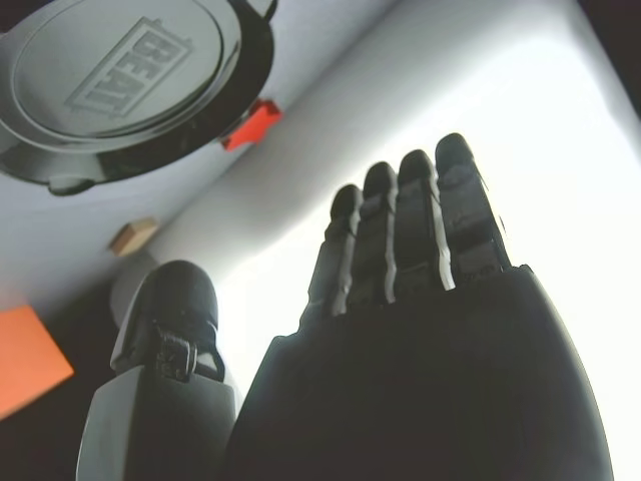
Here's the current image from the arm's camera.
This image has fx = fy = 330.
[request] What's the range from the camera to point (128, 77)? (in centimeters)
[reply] Roughly 17.7 cm.
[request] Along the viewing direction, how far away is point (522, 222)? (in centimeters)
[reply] Roughly 33.8 cm.
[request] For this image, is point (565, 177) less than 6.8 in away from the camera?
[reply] No.
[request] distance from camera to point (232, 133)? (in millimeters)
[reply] Roughly 283 mm.
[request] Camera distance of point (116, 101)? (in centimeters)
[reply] Roughly 18.8 cm.
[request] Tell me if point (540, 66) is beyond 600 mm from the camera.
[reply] No.
